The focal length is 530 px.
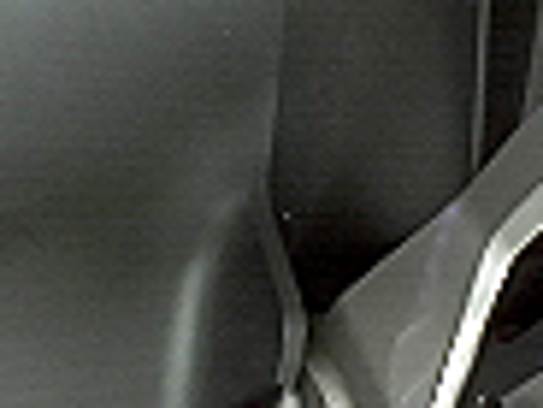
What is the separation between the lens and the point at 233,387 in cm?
24.7

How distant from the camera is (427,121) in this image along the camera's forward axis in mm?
346

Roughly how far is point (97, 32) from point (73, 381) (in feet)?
0.47

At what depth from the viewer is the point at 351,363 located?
221mm

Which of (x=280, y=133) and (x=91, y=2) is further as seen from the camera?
(x=280, y=133)

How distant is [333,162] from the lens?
0.32 meters

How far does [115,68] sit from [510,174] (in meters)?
0.16

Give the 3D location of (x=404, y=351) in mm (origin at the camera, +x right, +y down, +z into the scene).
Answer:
(53, 58, 204)

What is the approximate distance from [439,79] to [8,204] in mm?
264

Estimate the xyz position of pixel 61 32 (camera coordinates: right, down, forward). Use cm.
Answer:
(-7.7, -6.4, 21.0)

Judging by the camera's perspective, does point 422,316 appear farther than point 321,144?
No

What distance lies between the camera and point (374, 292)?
218 millimetres

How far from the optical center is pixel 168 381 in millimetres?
253

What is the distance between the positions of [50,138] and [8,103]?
0.02 m

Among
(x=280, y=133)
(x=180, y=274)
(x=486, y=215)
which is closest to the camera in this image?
(x=486, y=215)

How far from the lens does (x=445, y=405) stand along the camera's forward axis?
0.19m

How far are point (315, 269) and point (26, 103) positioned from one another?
0.17m

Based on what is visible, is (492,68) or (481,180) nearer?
(481,180)

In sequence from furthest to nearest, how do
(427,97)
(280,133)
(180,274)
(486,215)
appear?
(427,97), (280,133), (180,274), (486,215)

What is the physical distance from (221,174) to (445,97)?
0.605 ft

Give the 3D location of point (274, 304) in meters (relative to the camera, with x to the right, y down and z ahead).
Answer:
(0.002, 0.044, 0.234)

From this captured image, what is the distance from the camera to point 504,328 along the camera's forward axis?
189mm

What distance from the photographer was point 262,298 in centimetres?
23.8
